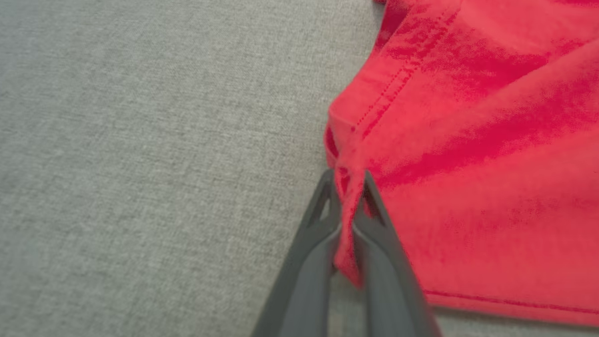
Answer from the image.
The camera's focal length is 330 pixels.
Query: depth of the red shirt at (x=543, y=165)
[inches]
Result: 4.7 in
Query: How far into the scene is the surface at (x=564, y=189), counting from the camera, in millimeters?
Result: 112 mm
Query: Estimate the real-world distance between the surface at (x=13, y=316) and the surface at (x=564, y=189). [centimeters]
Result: 18.9 cm
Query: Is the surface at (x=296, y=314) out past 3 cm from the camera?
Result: Yes
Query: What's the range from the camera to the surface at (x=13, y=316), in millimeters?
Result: 102 mm
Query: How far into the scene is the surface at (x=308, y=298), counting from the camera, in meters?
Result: 0.065 m
